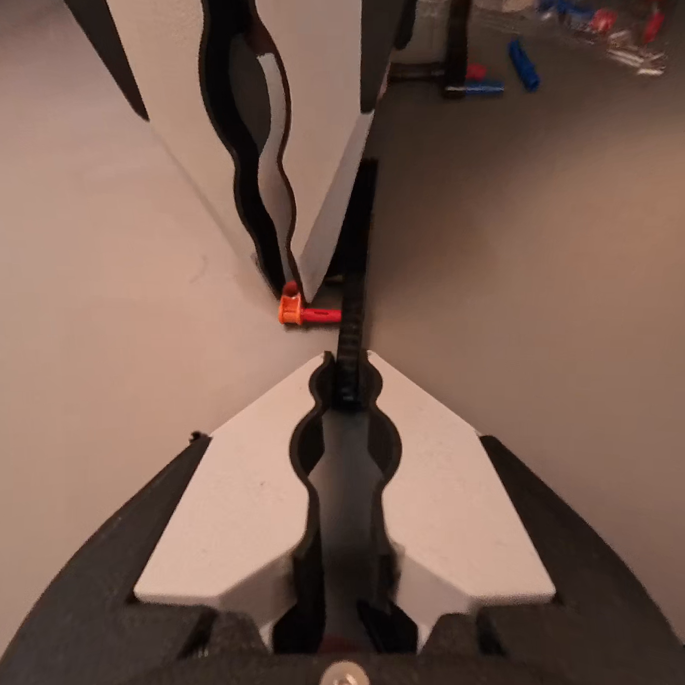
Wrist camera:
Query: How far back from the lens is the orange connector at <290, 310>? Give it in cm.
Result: 15.7 cm.
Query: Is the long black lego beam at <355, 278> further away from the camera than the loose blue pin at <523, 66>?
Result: No
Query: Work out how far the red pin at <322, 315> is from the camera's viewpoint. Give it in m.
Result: The depth is 0.156 m.
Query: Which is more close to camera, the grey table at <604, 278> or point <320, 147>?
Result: Point <320, 147> is nearer the lens.
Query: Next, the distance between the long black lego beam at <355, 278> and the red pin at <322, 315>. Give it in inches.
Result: They're about 0.7 in apart.
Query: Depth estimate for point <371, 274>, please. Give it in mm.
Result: 166 mm or so.
